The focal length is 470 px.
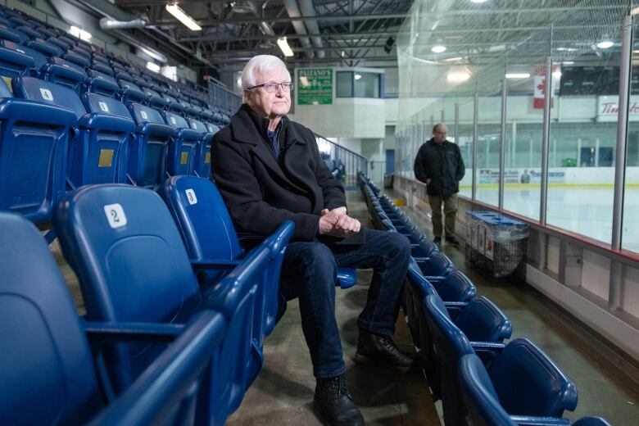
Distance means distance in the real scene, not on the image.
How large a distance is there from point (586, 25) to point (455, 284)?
7.77 ft

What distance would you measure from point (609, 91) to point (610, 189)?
0.65 m

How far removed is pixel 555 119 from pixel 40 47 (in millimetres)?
4909

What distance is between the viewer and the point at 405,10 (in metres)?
13.4

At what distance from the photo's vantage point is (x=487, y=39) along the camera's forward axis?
5152 mm

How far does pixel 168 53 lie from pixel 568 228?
17.8m

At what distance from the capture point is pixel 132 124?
2340mm

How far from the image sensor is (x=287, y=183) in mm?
1729

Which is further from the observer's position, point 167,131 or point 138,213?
point 167,131

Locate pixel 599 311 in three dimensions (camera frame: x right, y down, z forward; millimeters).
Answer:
(1543, 545, 2578)

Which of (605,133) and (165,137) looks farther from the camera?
(605,133)

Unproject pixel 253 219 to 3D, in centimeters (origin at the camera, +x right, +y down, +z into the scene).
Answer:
(-22, 2, 159)

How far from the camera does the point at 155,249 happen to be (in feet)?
3.21

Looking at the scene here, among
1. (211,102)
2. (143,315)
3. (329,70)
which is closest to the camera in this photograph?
(143,315)

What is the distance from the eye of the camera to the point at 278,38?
44.2ft

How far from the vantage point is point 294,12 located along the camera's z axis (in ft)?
40.2

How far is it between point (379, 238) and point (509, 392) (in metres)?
0.73

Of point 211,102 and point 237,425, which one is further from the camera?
point 211,102

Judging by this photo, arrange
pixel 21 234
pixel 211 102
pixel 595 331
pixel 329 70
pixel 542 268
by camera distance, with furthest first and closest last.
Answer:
pixel 329 70 > pixel 211 102 > pixel 542 268 > pixel 595 331 > pixel 21 234

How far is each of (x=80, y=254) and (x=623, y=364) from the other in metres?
2.39

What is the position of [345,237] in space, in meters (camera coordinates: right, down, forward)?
(0.09, 0.09, 1.71)

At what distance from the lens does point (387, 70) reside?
849 inches

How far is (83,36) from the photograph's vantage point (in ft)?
40.5
